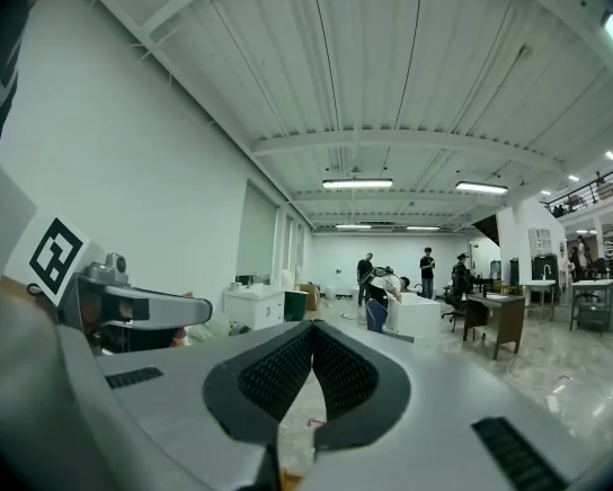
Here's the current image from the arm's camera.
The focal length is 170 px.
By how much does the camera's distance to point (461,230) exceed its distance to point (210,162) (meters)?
Depth difference is 2.58 m.
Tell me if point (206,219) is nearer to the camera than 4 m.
Yes.
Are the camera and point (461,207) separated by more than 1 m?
Yes.
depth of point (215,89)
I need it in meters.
1.28 m or so.
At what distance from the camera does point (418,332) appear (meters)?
Somewhere near 2.39 m.
